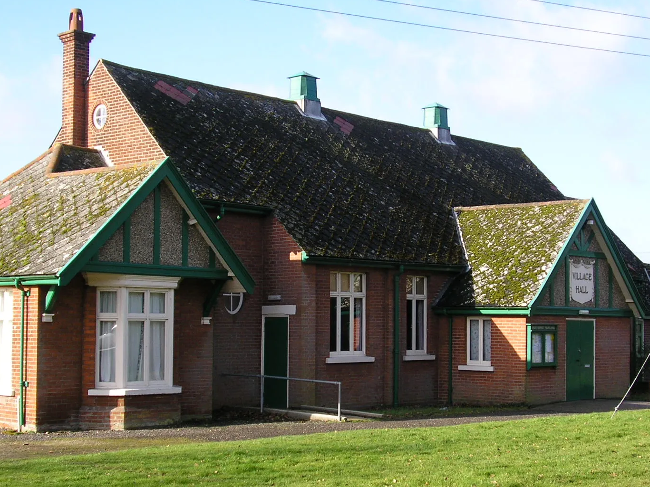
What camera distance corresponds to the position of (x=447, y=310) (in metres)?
24.2

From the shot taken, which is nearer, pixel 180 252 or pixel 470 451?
pixel 470 451

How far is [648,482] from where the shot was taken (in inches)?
464

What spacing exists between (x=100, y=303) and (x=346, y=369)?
23.8 feet

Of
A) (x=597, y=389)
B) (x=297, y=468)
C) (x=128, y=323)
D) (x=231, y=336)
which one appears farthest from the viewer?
(x=597, y=389)

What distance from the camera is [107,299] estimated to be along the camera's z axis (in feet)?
56.4

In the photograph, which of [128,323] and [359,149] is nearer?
[128,323]

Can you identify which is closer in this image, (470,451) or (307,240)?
(470,451)

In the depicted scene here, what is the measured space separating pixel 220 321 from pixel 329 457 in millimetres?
8351

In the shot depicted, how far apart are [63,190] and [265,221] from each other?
498 cm

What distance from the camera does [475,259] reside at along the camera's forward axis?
25220 mm

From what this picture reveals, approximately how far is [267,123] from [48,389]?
11.5m

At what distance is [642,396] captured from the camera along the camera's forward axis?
26.4 m

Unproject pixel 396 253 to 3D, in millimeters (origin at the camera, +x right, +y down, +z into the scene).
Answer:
(1862, 248, 23573)

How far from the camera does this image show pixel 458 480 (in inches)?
447

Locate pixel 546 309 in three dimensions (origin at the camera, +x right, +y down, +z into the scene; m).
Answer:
(5.62, 1.68, 22.87)

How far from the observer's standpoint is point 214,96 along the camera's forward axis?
997 inches

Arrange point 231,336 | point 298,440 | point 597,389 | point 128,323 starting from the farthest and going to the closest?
point 597,389
point 231,336
point 128,323
point 298,440

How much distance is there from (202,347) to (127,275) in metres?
2.75

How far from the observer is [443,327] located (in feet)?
81.0

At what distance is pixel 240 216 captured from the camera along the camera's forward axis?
70.3 feet

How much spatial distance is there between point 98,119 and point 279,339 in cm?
736

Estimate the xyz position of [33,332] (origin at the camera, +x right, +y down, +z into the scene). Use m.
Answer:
(-5.28, 1.61, 16.50)
